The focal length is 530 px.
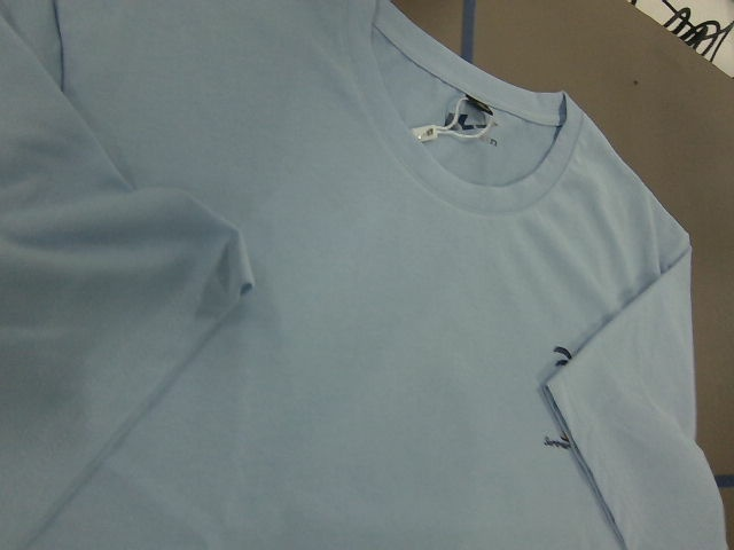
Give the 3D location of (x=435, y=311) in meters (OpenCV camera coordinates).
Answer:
(0.042, 0.021, 0.333)

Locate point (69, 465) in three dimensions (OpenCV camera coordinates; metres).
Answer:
(-0.117, 0.074, 0.208)

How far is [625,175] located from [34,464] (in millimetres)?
498

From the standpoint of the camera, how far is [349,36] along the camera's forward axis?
1.052 feet

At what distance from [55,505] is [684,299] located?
540 mm

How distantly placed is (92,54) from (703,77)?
68.1 centimetres

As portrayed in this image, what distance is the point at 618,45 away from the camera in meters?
0.523

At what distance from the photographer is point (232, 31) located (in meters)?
0.275

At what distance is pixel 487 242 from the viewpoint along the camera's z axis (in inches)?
14.55

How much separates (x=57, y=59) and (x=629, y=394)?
44.9 cm

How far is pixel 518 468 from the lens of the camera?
358 mm

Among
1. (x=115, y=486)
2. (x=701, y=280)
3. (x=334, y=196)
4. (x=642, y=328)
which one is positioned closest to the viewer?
(x=115, y=486)

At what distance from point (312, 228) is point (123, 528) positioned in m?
0.163

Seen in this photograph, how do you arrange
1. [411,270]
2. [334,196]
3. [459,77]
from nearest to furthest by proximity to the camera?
[334,196] → [411,270] → [459,77]

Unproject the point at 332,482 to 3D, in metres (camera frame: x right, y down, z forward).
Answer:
(-0.018, 0.106, 0.275)

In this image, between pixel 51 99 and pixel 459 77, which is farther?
pixel 459 77

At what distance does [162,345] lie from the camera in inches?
9.23

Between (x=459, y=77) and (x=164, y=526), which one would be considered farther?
(x=459, y=77)

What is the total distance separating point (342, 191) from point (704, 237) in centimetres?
47.4

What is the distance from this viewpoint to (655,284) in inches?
19.49

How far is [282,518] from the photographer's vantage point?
25.7cm

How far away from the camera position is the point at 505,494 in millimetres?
348

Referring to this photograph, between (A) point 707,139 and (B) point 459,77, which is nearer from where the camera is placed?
(B) point 459,77
